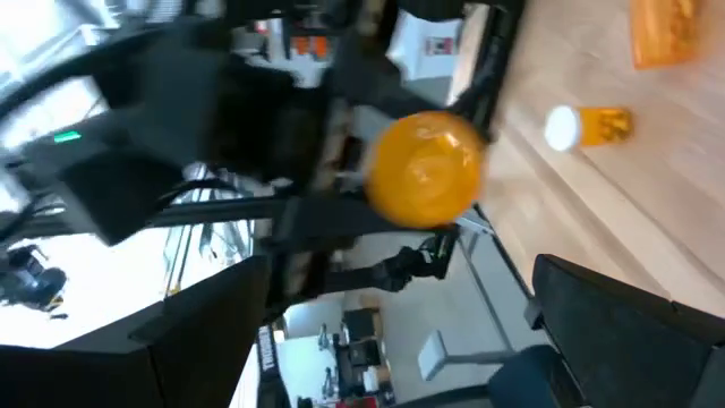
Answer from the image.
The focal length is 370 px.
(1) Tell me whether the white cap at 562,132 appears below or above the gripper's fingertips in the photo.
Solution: In the photo, the white cap at 562,132 is above the gripper's fingertips.
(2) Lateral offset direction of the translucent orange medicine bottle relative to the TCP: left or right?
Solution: Relative to my fingers, the translucent orange medicine bottle is on my right.
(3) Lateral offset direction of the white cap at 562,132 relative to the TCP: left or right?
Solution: Relative to my fingers, the white cap at 562,132 is on my right.
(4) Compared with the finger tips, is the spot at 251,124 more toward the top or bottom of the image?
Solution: The spot at 251,124 is nearer the top of the image than the finger tips.
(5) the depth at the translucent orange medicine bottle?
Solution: Seen from the camera, the translucent orange medicine bottle lies at a depth of 11.6in.
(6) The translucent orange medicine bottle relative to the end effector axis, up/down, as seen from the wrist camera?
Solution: The up/down offset of the translucent orange medicine bottle from the tool axis, in the gripper frame, is 3.6in up.
